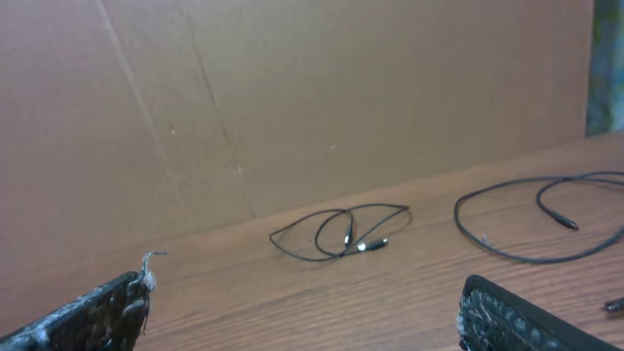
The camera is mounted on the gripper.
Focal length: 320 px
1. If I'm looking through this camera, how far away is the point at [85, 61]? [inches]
22.6 in
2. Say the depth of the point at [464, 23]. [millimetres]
537 mm
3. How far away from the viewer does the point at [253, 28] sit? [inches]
21.6 in
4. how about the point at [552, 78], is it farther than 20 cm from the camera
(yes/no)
Yes
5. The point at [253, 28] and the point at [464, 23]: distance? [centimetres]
36.4 cm
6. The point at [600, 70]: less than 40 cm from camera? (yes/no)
No
